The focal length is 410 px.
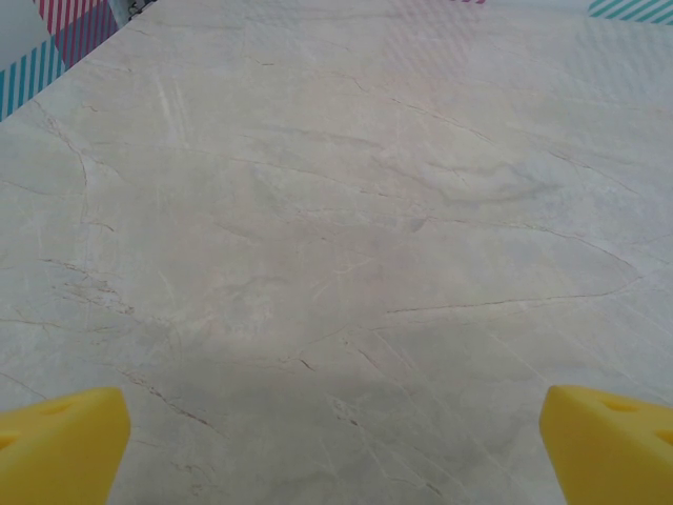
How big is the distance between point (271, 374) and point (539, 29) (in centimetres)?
35.5

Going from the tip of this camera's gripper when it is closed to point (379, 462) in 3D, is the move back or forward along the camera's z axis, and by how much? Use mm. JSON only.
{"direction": "forward", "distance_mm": 43}

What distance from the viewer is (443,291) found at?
0.178m

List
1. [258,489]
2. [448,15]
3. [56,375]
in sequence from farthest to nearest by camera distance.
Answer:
[448,15] → [56,375] → [258,489]

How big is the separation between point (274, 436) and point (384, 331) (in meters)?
0.057

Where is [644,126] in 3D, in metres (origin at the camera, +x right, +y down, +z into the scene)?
(0.197, -0.080, 0.257)

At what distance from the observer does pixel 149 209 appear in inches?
8.08

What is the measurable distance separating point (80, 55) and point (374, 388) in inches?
15.87

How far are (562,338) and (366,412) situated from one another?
0.281ft

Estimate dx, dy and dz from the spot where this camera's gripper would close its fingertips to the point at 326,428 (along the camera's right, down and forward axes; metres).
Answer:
(-0.002, 0.025, 0.050)

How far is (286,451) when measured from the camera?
13.7 cm

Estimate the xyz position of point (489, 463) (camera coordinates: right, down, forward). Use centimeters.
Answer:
(5.3, 7.0, 13.6)

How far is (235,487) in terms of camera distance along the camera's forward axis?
13.1 centimetres

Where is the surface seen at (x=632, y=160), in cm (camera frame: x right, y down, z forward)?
(17.4, -5.4, 23.5)

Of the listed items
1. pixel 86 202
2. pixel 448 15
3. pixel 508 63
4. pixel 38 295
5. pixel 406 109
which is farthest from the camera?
pixel 448 15

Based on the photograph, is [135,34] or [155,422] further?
[135,34]

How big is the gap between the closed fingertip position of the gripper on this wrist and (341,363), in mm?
65

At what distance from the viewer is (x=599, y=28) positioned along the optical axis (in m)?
0.342

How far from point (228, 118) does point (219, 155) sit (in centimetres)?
3.6

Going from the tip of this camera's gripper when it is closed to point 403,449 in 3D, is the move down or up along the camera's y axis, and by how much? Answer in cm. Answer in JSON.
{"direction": "down", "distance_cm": 3.1}

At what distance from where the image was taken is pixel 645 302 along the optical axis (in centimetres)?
17.6

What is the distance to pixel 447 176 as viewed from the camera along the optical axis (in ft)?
0.734

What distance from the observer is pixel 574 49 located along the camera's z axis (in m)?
0.317

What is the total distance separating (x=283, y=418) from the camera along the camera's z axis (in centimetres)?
14.4

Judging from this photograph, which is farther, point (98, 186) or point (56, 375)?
point (98, 186)

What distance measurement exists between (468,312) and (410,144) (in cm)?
11.3

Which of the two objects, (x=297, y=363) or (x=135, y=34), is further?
(x=135, y=34)
